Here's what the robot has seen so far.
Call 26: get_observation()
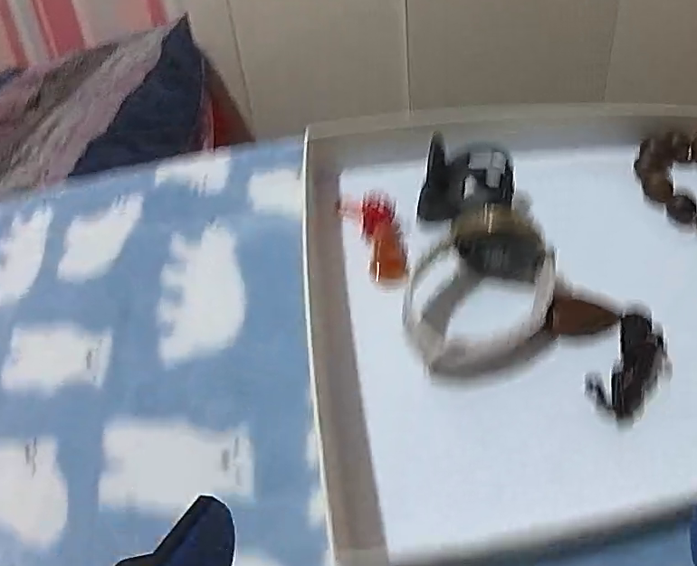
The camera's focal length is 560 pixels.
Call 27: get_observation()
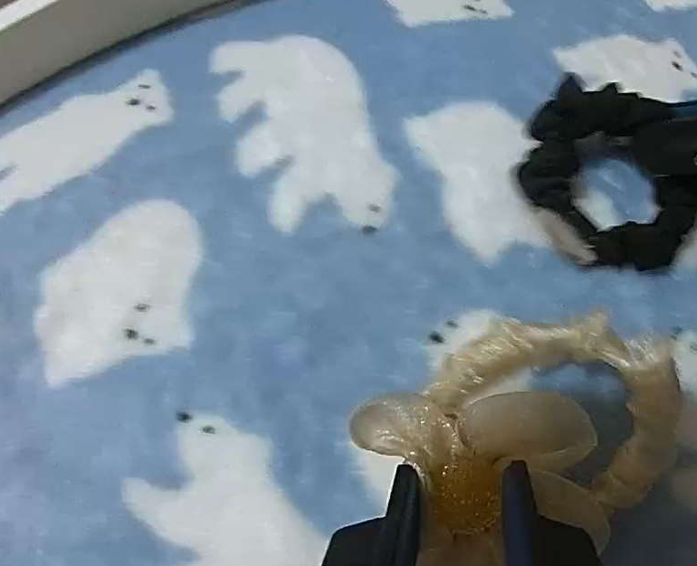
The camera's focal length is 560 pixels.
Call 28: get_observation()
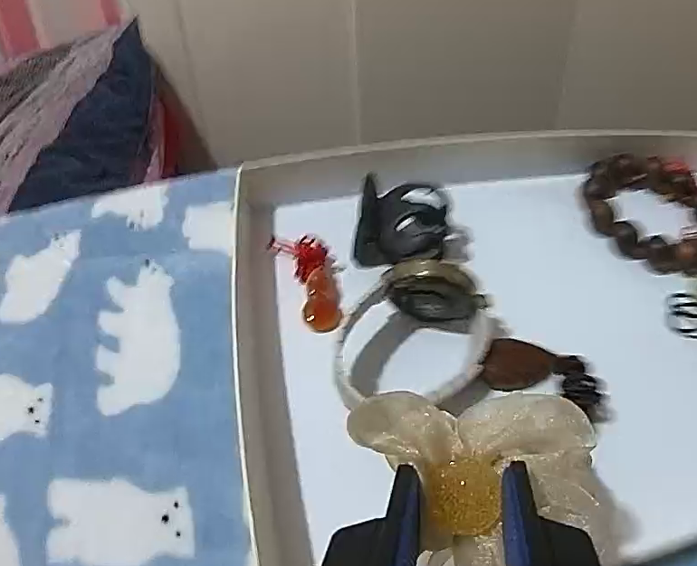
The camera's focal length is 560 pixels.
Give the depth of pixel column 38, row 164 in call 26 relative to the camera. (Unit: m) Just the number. 0.870
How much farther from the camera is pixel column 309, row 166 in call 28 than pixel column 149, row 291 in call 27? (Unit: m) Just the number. 0.151
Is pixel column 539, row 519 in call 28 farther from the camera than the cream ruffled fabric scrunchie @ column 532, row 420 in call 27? No
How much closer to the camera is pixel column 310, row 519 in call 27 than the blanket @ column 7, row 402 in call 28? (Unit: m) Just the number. 0.119
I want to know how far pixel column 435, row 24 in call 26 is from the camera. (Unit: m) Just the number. 0.939
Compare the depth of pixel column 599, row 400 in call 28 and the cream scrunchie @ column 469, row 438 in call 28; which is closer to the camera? cream scrunchie @ column 469, row 438 in call 28
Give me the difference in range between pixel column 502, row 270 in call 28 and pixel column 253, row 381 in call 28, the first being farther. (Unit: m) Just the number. 0.048
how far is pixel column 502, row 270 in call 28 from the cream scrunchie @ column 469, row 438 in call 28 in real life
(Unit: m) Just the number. 0.168
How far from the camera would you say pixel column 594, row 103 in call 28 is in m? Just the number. 1.039
